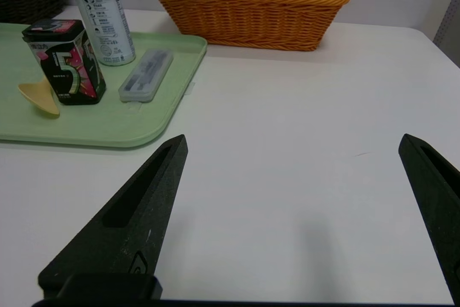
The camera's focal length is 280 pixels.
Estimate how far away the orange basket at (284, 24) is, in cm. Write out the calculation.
True size ≈ 23.6 cm
Edges: (176, 25), (329, 25)
Size in the image = 329 - 176 = 153 px
Depth = focal length * true size / size in the image = 280 * 23.6 / 153 = 43.2 cm
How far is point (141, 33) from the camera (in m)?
0.442
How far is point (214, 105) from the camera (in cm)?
32.4
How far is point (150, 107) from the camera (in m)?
0.312
